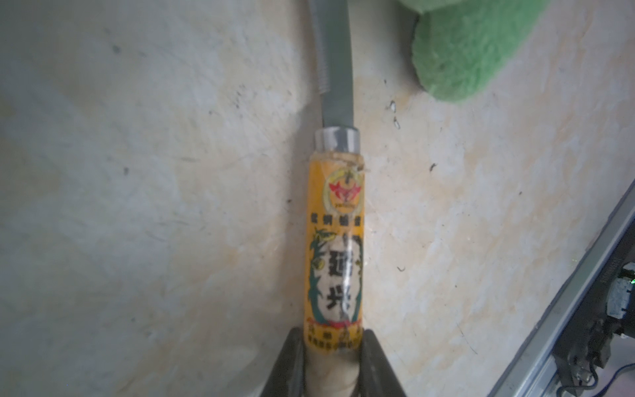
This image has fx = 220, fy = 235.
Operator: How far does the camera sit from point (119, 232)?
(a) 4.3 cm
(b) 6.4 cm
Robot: (b) 6.4 cm
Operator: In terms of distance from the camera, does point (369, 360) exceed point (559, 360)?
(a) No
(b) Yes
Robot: (a) No
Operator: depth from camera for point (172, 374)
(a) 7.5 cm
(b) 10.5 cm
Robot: (a) 7.5 cm
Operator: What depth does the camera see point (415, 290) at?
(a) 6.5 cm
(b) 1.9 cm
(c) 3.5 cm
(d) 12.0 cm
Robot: (d) 12.0 cm
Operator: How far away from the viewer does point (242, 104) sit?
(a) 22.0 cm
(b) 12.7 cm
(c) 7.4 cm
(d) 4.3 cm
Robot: (c) 7.4 cm
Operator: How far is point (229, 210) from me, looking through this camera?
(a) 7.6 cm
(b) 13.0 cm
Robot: (a) 7.6 cm
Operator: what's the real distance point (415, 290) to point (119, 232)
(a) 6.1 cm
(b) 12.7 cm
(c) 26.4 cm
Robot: (b) 12.7 cm
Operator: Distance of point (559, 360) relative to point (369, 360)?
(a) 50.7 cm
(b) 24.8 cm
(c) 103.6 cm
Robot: (b) 24.8 cm
